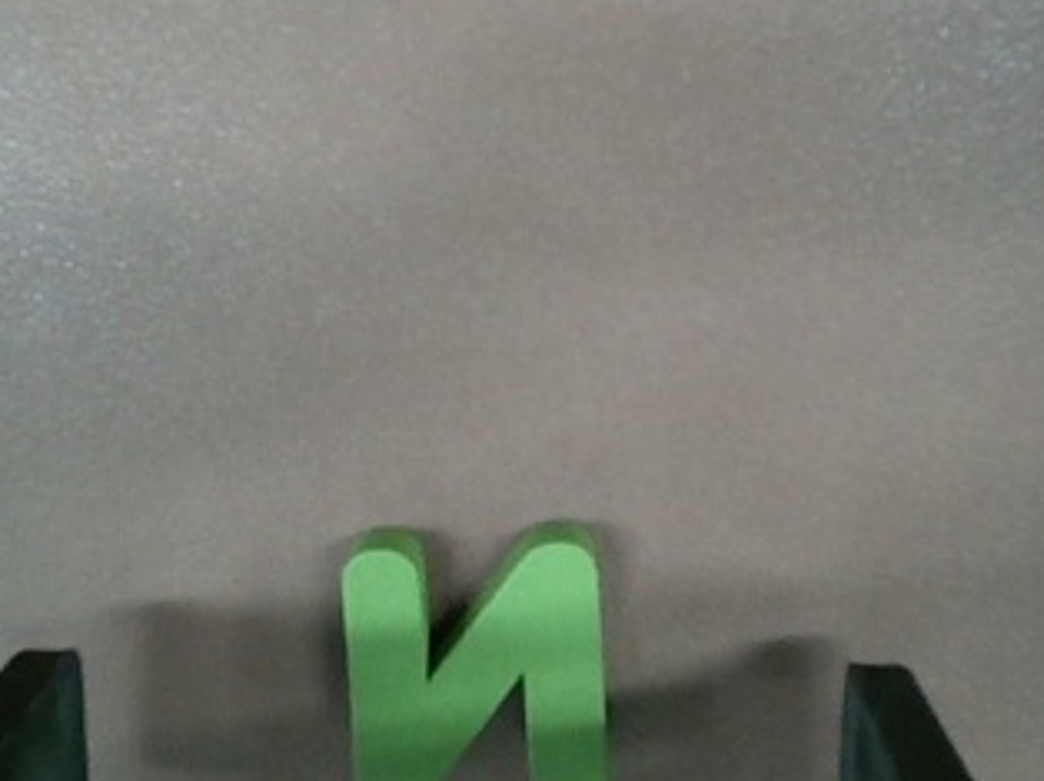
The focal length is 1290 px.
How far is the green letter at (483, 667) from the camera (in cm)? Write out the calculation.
Real span ≈ 2.9 cm
Endpoints: (349, 673), (602, 663)
Span in pixels = sqrt((602 - 349)^2 + (673 - 663)^2) = 253 px
Distance = focal length * real span / span in pixels = 1290 * 2.9 / 253 = 14.8 cm
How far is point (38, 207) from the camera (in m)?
0.15
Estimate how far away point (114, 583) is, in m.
0.16
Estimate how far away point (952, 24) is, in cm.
14.8
